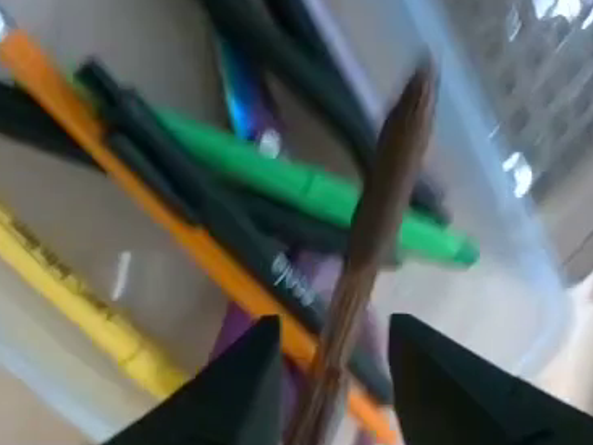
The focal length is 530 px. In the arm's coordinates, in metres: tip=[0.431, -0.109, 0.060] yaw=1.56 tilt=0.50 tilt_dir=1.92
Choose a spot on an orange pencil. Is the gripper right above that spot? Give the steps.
Orange pencil: pixel (105, 143)
Going straight down, the gripper lands at: (328, 334)
Offset right in the image ≈ -0.039 m
Offset up in the image ≈ 0.042 m
Image right, in the arm's axes = (cos(yaw), sin(yaw)) = (cos(1.56), sin(1.56)) = (0.011, 1.000)
Image up, in the arm's axes = (-sin(yaw), cos(yaw)) = (-1.000, 0.011)
Move = offset right · image right + offset up · image up = -0.039 · (0.011, 1.000) + 0.042 · (-1.000, 0.011) = (-0.042, -0.039) m
New position = tip + move = (0.431, -0.109) + (-0.042, -0.039) = (0.389, -0.148) m
Distance to move = √((-0.042)² + (-0.039)²) = 0.057 m
Lined up (within 0.02 m)? 0.057 ≥ 0.02, so no
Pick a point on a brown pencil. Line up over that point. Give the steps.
Brown pencil: pixel (362, 241)
Going straight down, the gripper lands at: (328, 334)
Offset right in the image ≈ 0.004 m
Offset up in the image ≈ 0.021 m
Image right, in the arm's axes = (cos(yaw), sin(yaw)) = (cos(1.56), sin(1.56)) = (0.011, 1.000)
Image up, in the arm's axes = (-sin(yaw), cos(yaw)) = (-1.000, 0.011)
Move = offset right · image right + offset up · image up = 0.004 · (0.011, 1.000) + 0.021 · (-1.000, 0.011) = (-0.021, 0.004) m
New position = tip + move = (0.431, -0.109) + (-0.021, 0.004) = (0.410, -0.105) m
Distance to move = √((-0.021)² + 0.004²) = 0.021 m
Already lined up (within 0.02 m)? 0.021 ≥ 0.02, so no
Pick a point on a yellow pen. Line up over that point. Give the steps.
Yellow pen: pixel (20, 233)
Going straight down, the gripper lands at: (328, 334)
Offset right in the image ≈ -0.060 m
Offset up in the image ≈ 0.018 m
Image right, in the arm's axes = (cos(yaw), sin(yaw)) = (cos(1.56), sin(1.56)) = (0.011, 1.000)
Image up, in the arm's axes = (-sin(yaw), cos(yaw)) = (-1.000, 0.011)
Move = offset right · image right + offset up · image up = -0.060 · (0.011, 1.000) + 0.018 · (-1.000, 0.011) = (-0.019, -0.060) m
New position = tip + move = (0.431, -0.109) + (-0.019, -0.060) = (0.412, -0.169) m
Distance to move = √((-0.019)² + (-0.060)²) = 0.063 m
Already lined up (within 0.02 m)? 0.063 ≥ 0.02, so no
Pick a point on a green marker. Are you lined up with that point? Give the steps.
Green marker: pixel (315, 183)
Going straight down, the gripper lands at: (328, 334)
Offset right in the image ≈ 0.017 m, ignoring height (the point only appears left of the landing spot because of the viewpoint)
Offset up in the image ≈ 0.030 m
Image right, in the arm's axes = (cos(yaw), sin(yaw)) = (cos(1.56), sin(1.56)) = (0.011, 1.000)
Image up, in the arm's axes = (-sin(yaw), cos(yaw)) = (-1.000, 0.011)
Move = offset right · image right + offset up · image up = 0.017 · (0.011, 1.000) + 0.030 · (-1.000, 0.011) = (-0.030, 0.017) m
New position = tip + move = (0.431, -0.109) + (-0.030, 0.017) = (0.401, -0.092) m
Distance to move = √((-0.030)² + 0.017²) = 0.034 m
Lined up (within 0.02 m)? 0.034 ≥ 0.02, so no
